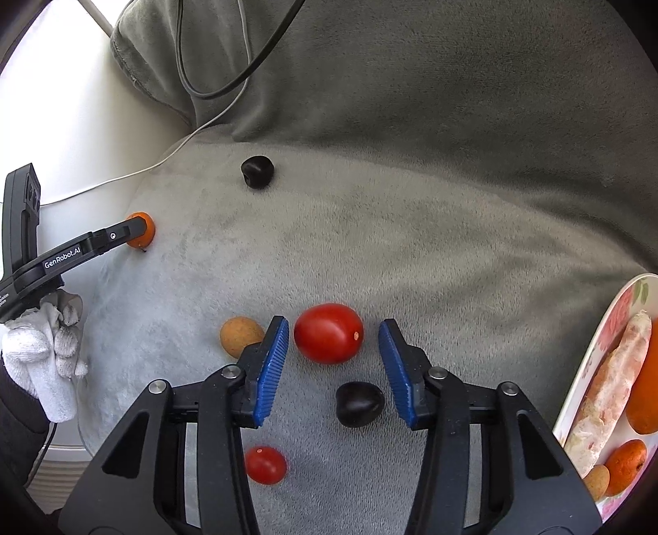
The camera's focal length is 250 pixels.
Query: So between the cherry tomato near [327, 333] and the dark fruit near [360, 402], which one is the smaller item in reality?
a: the cherry tomato
b: the dark fruit
Result: b
Query: Toward the cherry tomato near [327, 333], how far does the dark fruit near [360, 402] need to go in each camera direction: left/right, up/down, forward/back?
a: 1.4 centimeters to the left, then 3.2 centimeters up, then 0.7 centimeters forward
b: 1.4 centimeters to the left, then 3.2 centimeters down, then 0.7 centimeters forward
Result: a
